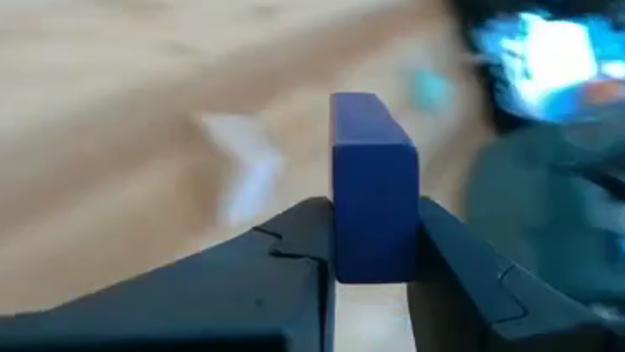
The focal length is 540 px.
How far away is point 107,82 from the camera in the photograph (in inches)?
9.80

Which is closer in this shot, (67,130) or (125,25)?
(67,130)

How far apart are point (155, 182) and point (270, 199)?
80mm

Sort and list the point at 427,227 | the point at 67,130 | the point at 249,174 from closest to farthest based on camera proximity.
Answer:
the point at 427,227 < the point at 67,130 < the point at 249,174

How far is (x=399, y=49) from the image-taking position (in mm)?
477

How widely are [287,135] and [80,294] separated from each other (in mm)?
159

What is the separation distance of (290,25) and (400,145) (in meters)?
0.289

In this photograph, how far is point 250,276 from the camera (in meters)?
0.067

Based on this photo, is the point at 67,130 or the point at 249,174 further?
the point at 249,174

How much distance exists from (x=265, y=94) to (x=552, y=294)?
27.9 centimetres

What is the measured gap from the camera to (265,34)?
339 millimetres

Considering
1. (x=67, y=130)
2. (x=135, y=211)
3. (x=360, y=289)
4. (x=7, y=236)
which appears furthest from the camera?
(x=360, y=289)

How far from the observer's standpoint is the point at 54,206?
0.736 feet

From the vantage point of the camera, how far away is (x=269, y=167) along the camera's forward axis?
0.965 feet

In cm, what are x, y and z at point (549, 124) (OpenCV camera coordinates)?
(23.7, -5.2, 53.7)

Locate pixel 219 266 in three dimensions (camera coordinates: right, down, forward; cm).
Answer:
(-1.2, 1.1, 7.0)

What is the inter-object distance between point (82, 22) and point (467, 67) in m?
0.453

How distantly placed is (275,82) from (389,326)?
19.9cm

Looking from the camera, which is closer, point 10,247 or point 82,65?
point 10,247

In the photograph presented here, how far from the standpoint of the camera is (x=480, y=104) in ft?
2.007

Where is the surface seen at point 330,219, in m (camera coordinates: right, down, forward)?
(0.003, 0.007, 0.093)

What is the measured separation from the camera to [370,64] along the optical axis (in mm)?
435

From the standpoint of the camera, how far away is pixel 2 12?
21.5 centimetres
